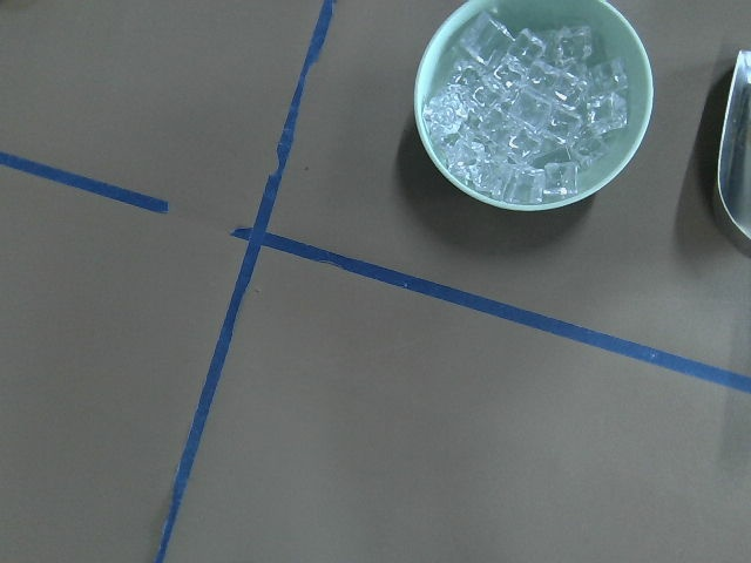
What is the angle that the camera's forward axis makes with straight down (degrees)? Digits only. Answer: 7
